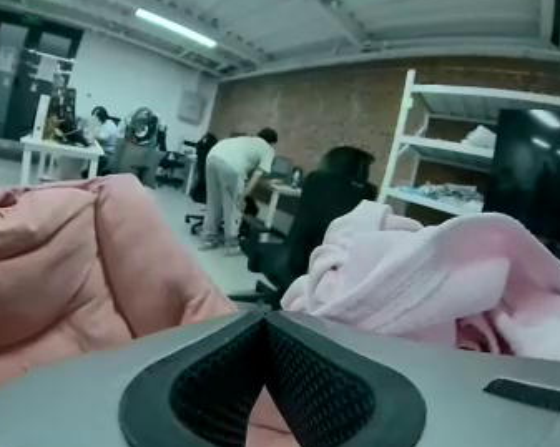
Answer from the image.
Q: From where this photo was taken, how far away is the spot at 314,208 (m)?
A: 1.23
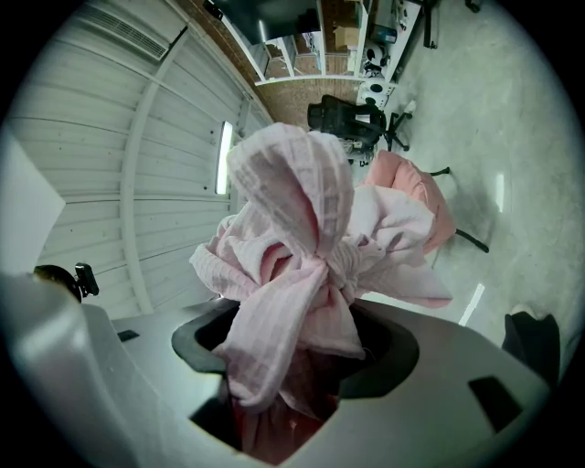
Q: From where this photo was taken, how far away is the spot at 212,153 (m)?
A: 2.11
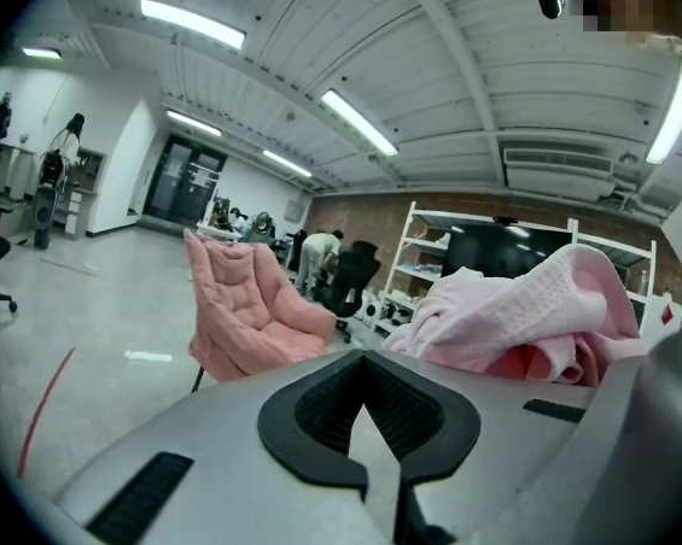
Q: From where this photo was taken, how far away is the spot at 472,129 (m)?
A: 1.51
